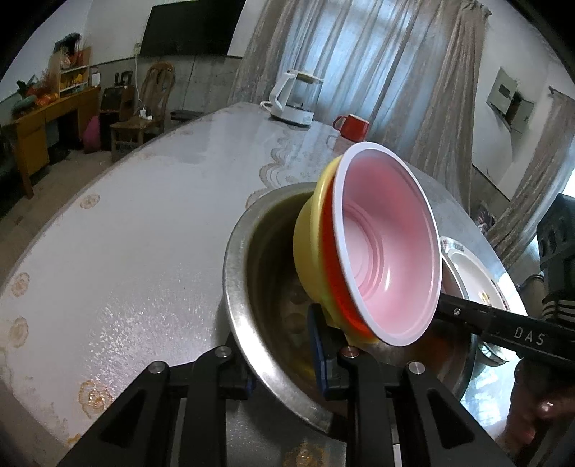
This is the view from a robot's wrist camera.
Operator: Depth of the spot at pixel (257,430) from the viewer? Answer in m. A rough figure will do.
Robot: 0.09 m
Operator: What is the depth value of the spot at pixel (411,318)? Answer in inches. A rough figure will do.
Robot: 5 in
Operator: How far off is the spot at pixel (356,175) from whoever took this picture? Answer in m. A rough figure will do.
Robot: 0.13 m
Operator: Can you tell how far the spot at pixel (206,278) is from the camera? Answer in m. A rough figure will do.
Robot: 0.15 m
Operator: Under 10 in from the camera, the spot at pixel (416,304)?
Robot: yes
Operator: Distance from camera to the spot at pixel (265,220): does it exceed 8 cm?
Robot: yes
